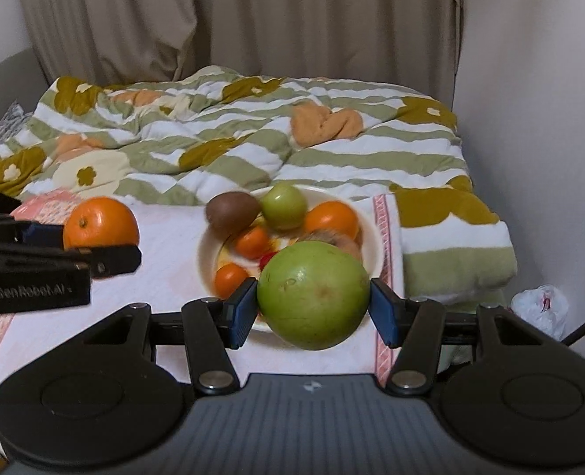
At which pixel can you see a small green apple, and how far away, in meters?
(283,205), 0.368 meters

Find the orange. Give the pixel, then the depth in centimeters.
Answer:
(100, 223), 18.2 centimeters

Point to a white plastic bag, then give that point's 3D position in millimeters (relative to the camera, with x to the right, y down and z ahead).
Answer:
(540,308), at (524, 167, 546)

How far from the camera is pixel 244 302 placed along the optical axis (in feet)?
0.378

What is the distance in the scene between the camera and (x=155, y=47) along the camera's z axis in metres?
1.224

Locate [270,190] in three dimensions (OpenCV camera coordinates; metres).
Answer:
(-0.026, -0.054, 0.378)

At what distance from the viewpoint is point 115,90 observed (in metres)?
1.188

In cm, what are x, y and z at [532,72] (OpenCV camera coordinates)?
(60.1, -39.9, 58.2)

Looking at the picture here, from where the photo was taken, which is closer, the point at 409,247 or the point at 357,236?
the point at 357,236

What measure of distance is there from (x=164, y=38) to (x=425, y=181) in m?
1.197

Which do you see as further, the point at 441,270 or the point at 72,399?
the point at 441,270

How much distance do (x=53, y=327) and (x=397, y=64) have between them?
4.953 feet

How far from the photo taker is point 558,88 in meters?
0.491

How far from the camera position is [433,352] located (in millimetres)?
67

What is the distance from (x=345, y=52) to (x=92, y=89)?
1076mm

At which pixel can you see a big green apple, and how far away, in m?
[313,294], 0.118 m

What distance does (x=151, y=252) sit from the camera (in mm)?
391

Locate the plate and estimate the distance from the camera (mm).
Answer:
[377, 239], 342 mm

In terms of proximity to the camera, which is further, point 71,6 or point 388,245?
point 71,6

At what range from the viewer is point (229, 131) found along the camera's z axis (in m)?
0.938

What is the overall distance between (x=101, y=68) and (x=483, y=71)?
5.583 feet

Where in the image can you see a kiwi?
(231, 211)

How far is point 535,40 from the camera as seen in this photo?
52.9cm
